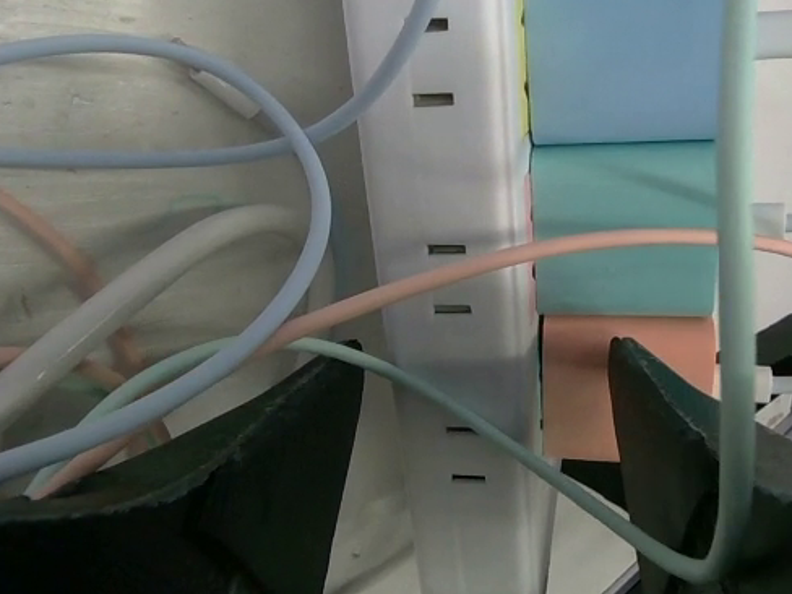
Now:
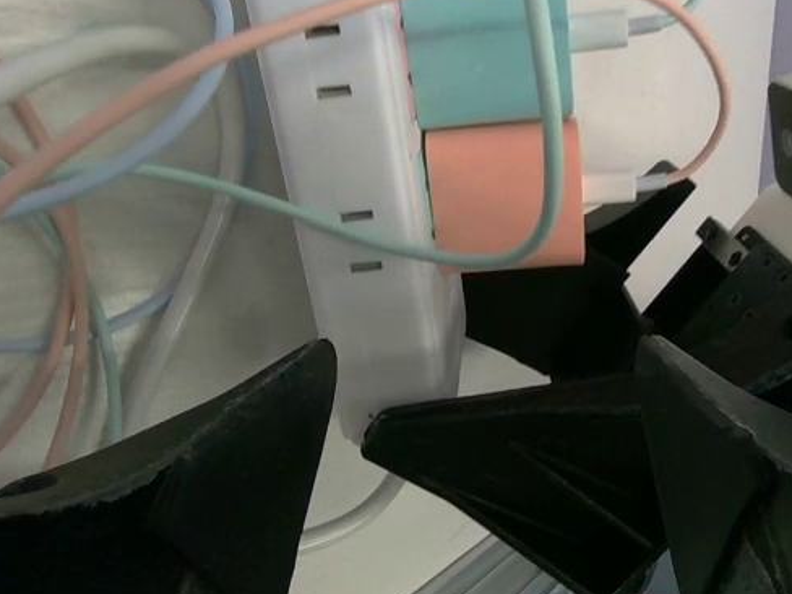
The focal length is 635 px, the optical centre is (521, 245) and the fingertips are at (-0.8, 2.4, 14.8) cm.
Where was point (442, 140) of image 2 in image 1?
[562, 327]
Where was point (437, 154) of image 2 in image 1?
[554, 339]
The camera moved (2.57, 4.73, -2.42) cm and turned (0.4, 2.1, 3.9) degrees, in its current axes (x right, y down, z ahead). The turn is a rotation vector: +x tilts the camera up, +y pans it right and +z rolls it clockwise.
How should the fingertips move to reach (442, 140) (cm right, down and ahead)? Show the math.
Same point in image 1: (562, 327)
Lens distortion: small
With the camera's turn undone = (562, 327) rotated by (-0.4, -2.1, -3.9) degrees = (544, 329)
Disparity in y = 329 - 140 = 189 px
Pixels from centre = 329 - 245 = 84 px
Depth = (focal length * move down - pixels from centre * move ahead) / disparity = (635 * 4.73 - 84 * (-2.42)) / 189 = (3003.55 - (-203.28)) / 189 = 3206.83 / 189 = 17.0 cm
Right of the camera = (x - centre x) * depth / focal length = (442 - 521) * 17.0 / 635 = -2.1 cm
Down from the camera = (y - centre y) * depth / focal length = (140 - 245) * 17.0 / 635 = -2.8 cm
Offset = (right, down, depth) - fingertips = (-2.1, -2.8, 17.0) - (-0.8, 2.4, 14.8) = (-1.3, -5.2, 2.2) cm
Would closing now pinch that exact spot? no
